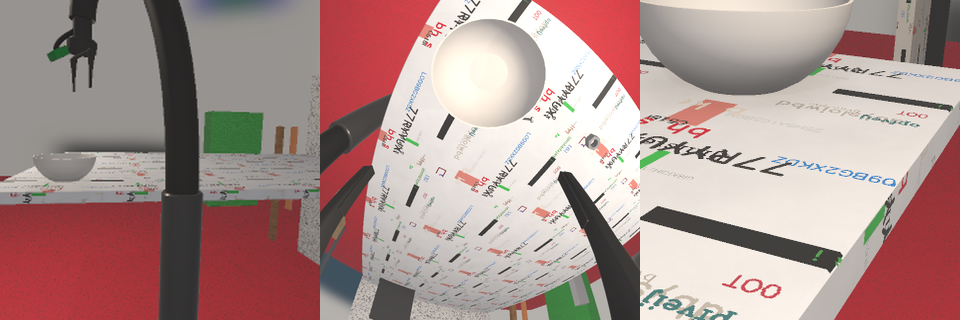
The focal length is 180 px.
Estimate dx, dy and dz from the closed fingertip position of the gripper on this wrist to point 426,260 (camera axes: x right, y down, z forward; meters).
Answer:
(-0.218, 0.415, 0.551)

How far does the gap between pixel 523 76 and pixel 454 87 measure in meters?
0.123

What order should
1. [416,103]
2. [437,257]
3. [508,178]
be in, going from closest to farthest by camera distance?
1. [416,103]
2. [508,178]
3. [437,257]

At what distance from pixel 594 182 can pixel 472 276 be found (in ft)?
2.207

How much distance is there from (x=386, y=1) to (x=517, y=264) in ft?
5.344

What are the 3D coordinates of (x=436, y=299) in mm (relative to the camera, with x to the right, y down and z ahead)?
(-329, 1036, 1010)

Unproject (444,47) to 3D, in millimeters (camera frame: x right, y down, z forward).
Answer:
(-54, -171, 231)

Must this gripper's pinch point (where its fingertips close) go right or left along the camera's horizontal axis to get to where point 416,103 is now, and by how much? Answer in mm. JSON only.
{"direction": "left", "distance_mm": 118}

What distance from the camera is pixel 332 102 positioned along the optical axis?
1.023 metres

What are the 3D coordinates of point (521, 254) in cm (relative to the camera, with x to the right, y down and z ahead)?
(16.0, 36.7, 60.7)

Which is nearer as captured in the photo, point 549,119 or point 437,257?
point 549,119

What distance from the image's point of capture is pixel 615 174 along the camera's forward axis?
0.411 meters

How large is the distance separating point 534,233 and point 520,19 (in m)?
0.579

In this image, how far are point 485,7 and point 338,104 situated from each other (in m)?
1.380

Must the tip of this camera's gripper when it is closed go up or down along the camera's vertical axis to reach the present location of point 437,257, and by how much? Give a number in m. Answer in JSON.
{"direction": "down", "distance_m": 0.384}

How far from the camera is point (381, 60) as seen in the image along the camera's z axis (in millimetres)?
905

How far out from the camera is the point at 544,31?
25.1cm

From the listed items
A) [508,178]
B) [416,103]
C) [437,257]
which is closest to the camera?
[416,103]

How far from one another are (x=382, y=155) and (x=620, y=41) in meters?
1.518

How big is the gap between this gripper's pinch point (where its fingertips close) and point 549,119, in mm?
304

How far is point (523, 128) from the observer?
0.353 metres

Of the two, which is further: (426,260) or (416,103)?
(426,260)

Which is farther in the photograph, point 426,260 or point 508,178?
point 426,260

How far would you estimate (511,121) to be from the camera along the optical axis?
27.9 centimetres

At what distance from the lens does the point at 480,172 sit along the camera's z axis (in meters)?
0.410

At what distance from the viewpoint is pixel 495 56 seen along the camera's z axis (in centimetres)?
27.8

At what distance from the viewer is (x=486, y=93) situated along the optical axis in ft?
1.027
